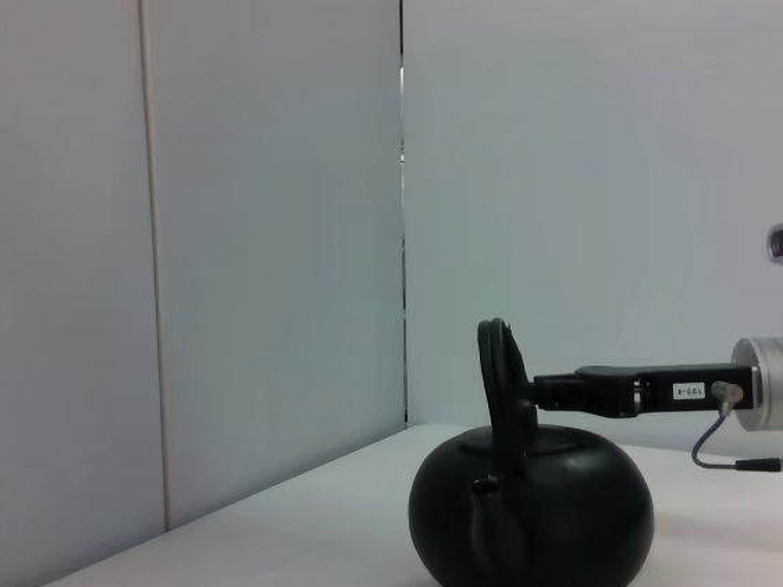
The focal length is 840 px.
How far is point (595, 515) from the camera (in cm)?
41.7
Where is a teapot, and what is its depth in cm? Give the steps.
Position in the image: (547, 534)
Edge pixels: (428, 569), (580, 430)
Span in the image = √((580 − 428)² + (569 − 430)²) = 206 px
Real span ≈ 11.1 cm
Depth = focal length × real span ÷ span in the image = 840 × 11.1 ÷ 206 = 45.3 cm
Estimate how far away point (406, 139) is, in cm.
94.9
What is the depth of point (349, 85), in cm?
84.9
